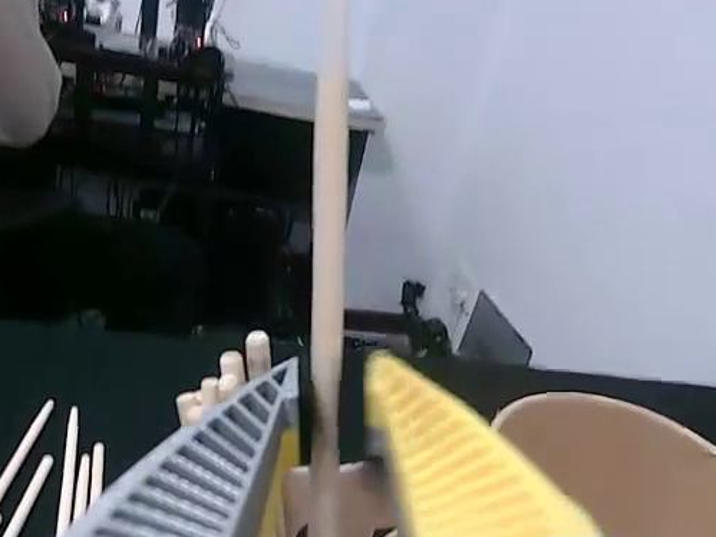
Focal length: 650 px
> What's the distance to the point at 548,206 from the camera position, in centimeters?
approx. 132.4 cm
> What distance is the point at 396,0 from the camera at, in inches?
approx. 67.7 in
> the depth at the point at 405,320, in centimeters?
approx. 194.4 cm
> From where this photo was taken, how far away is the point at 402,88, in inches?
approx. 69.9 in
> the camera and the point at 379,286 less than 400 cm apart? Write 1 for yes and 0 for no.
1
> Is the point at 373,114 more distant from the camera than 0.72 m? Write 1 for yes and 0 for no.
1
